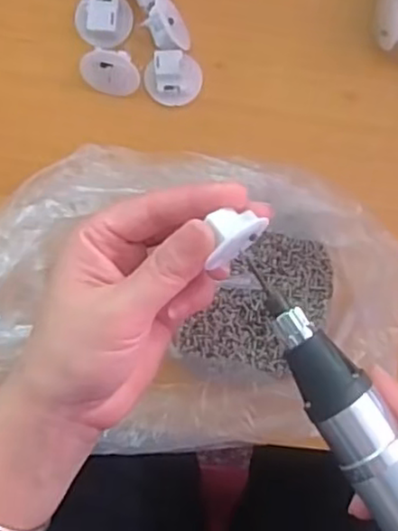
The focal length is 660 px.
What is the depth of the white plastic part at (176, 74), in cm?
37.5
